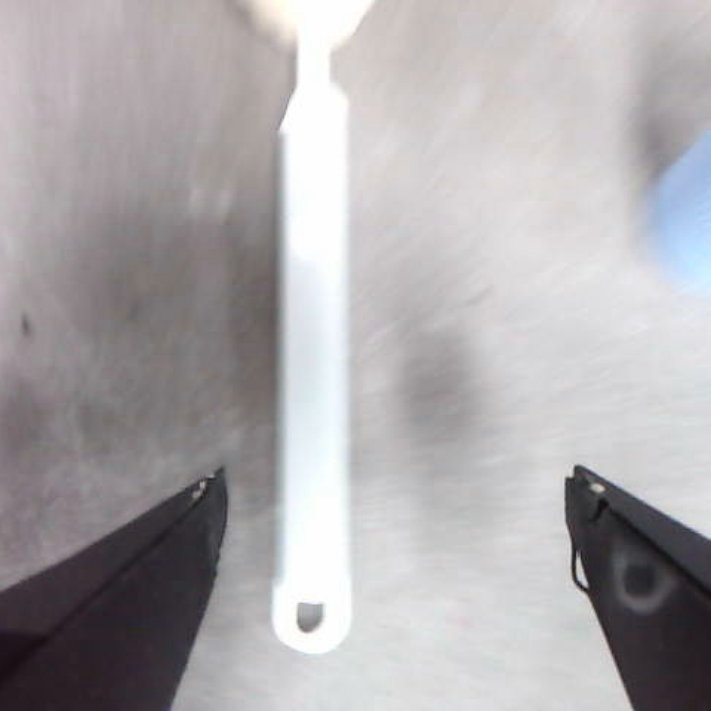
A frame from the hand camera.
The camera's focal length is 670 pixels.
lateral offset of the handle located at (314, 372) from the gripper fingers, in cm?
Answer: About 2.6 cm to the left.
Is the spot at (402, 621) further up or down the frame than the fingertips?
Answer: In the frame, the spot at (402, 621) appears further down.
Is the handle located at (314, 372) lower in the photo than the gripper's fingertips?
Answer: No.
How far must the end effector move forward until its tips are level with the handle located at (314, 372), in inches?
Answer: 3.2 in along the approach axis.
